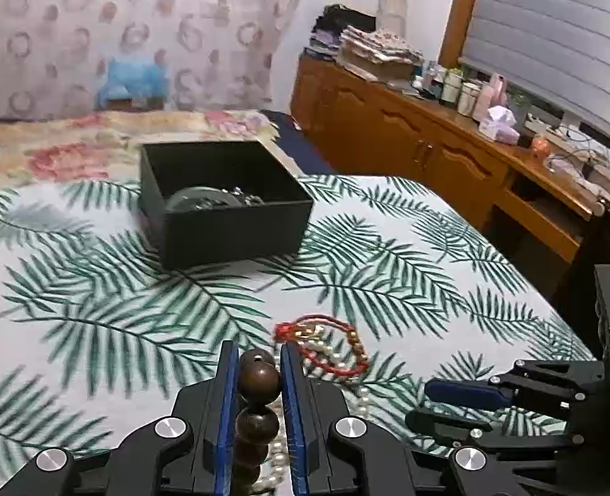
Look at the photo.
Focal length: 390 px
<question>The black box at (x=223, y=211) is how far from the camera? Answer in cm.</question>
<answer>approx. 28.9cm</answer>
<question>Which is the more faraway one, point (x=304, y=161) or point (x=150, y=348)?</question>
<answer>point (x=304, y=161)</answer>
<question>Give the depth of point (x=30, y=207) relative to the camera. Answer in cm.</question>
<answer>approx. 31.5cm</answer>
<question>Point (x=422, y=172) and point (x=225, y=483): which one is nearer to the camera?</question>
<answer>point (x=225, y=483)</answer>
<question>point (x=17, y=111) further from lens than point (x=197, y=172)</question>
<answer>yes</answer>
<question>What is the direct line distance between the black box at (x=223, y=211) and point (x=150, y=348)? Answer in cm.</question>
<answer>approx. 11.5cm</answer>
